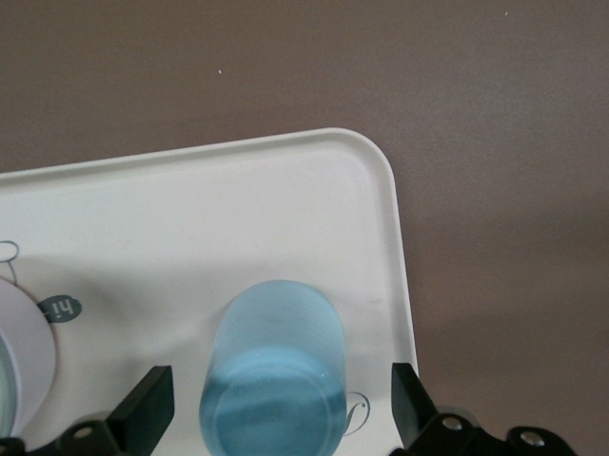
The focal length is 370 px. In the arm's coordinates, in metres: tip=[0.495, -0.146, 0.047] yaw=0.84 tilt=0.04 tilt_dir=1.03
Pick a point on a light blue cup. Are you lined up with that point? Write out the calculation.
Light blue cup: at (273, 401)
Spot straight below the gripper: (284, 371)
Error right in the picture ≈ -0.003 m
Error up in the picture ≈ 0.005 m (as if seen from straight overhead; perspective puts the point's pixel below the landing spot)
Picture right, in the arm's axes = (cos(yaw), sin(yaw)) = (cos(0.84), sin(0.84)) = (0.667, 0.745)
Picture up, in the arm's axes = (-sin(yaw), cos(yaw)) = (-0.745, 0.667)
Move = error right × picture right + error up × picture up = -0.003 × (0.667, 0.745) + 0.005 × (-0.745, 0.667) = (-0.006, 0.001) m
Goal = tip + move = (0.495, -0.146) + (-0.006, 0.001) = (0.489, -0.145) m
Distance to move = √((-0.006)² + 0.001²) = 0.006 m
Lined up (within 0.02 m)? 0.006 < 0.02, so yes
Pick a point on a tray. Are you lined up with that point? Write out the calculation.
Tray: at (138, 246)
Spot straight below the gripper: (284, 371)
Error right in the picture ≈ -0.083 m
Error up in the picture ≈ 0.052 m
Picture right, in the arm's axes = (cos(yaw), sin(yaw)) = (cos(0.84), sin(0.84)) = (0.667, 0.745)
Picture up, in the arm's axes = (-sin(yaw), cos(yaw)) = (-0.745, 0.667)
Move = error right × picture right + error up × picture up = -0.083 × (0.667, 0.745) + 0.052 × (-0.745, 0.667) = (-0.094, -0.027) m
Goal = tip + move = (0.495, -0.146) + (-0.094, -0.027) = (0.401, -0.173) m
Distance to move = √((-0.094)² + (-0.027)²) = 0.098 m
Lined up (within 0.02 m)? 0.098 ≥ 0.02, so no
